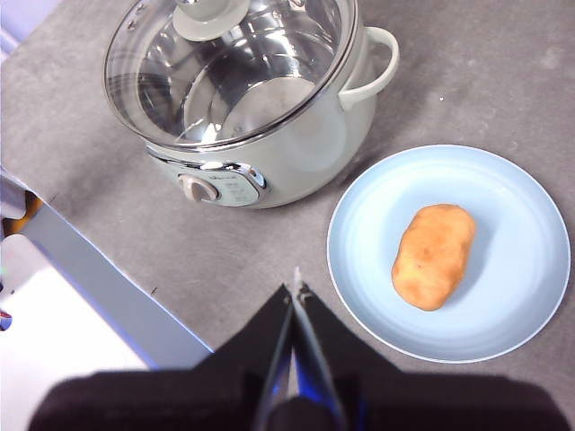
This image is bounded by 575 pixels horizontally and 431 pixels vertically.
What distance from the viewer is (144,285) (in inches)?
17.82

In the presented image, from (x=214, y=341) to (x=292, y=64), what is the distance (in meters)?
0.32

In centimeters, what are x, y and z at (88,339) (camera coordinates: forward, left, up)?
(44.8, 22.7, -13.8)

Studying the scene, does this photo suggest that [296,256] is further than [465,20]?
No

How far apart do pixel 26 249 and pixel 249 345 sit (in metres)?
0.56

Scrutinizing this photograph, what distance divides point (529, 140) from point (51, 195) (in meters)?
0.58

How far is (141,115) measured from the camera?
377 mm

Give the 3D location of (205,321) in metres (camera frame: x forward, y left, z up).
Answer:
(0.417, 0.092, -0.111)

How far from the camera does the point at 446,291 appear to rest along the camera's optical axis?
320 millimetres

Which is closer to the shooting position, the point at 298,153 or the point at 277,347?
the point at 277,347

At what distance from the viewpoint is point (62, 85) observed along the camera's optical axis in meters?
0.64

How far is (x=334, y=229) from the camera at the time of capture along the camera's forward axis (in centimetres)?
39.4

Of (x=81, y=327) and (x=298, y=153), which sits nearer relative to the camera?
(x=298, y=153)

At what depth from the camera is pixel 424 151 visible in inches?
15.65

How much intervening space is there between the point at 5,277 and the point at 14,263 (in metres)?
0.02

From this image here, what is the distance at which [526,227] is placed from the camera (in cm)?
35.9

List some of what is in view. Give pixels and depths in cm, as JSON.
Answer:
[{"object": "plate", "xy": [359, 224], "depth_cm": 40.2}, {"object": "bare grey table", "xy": [225, 260], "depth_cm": 43.9}]

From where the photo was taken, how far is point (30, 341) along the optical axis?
1.540 feet
